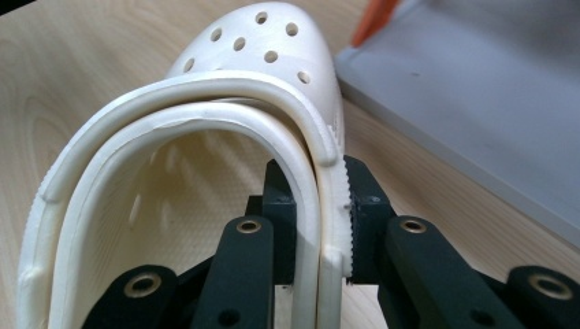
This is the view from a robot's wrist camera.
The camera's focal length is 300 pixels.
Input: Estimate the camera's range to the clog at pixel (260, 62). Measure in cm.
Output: 11.0
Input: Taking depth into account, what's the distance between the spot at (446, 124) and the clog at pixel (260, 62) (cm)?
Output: 12.7
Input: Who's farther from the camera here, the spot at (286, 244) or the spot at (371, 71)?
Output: spot at (371, 71)
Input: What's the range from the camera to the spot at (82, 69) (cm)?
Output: 24.9
